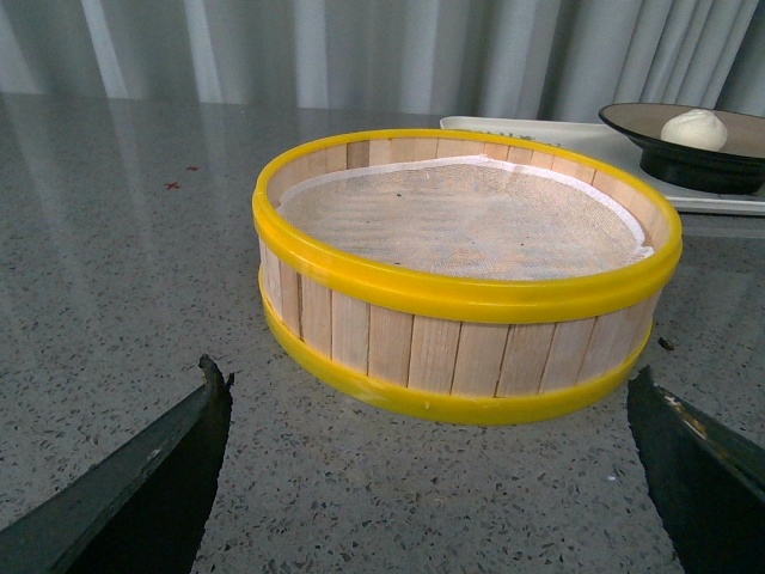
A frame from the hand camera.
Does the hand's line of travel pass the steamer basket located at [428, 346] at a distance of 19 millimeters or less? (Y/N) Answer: N
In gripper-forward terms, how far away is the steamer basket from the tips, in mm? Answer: 70 millimeters
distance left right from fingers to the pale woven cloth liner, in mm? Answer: right 52 millimeters
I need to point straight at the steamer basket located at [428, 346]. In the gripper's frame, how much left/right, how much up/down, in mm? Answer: right 9 millimeters / down 38 millimeters
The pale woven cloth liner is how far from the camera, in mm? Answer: 315 millimeters
